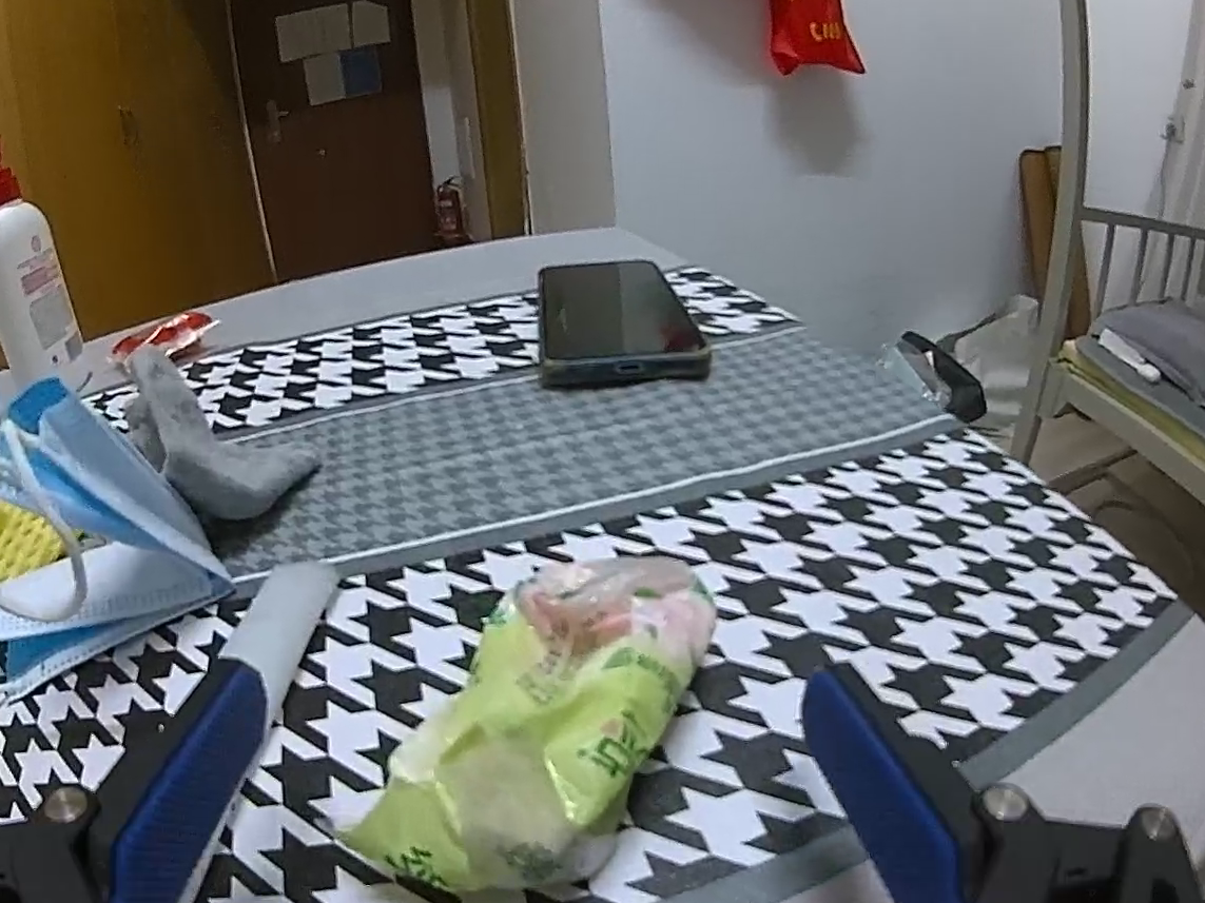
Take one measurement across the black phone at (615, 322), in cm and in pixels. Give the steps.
True size ≈ 7.6 cm
Edges: (540, 329), (691, 317)
Size in the image = sqrt((691 - 540)^2 + (329 - 317)^2) = 151 px
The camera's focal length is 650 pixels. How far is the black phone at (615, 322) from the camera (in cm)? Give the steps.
Depth = focal length * true size / size in the image = 650 * 7.6 / 151 = 32.7 cm
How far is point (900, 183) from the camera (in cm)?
133.9
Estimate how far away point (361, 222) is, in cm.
354.4
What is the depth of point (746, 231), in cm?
133.8
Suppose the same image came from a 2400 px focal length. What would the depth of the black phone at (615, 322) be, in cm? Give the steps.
Depth = focal length * true size / size in the image = 2400 * 7.6 / 151 = 120.8 cm
